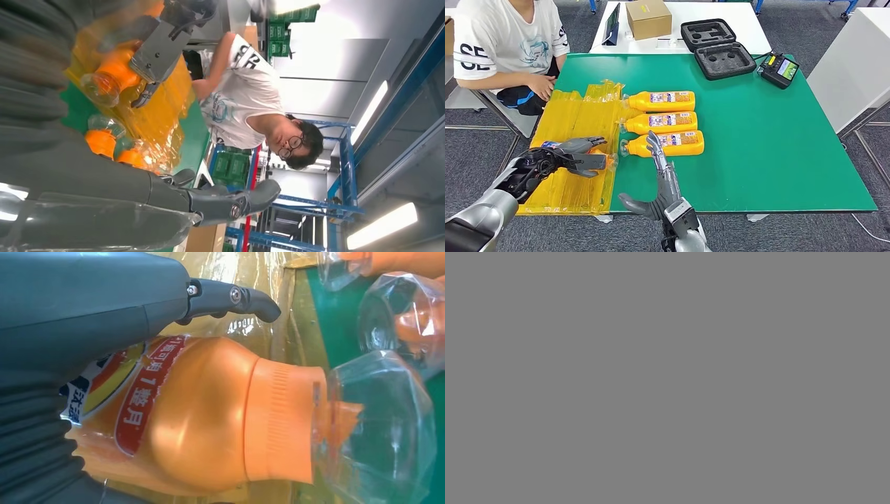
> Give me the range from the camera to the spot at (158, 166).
About 0.63 m
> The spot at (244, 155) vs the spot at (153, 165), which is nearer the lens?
The spot at (153, 165)
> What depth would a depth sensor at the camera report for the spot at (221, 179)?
About 2.79 m
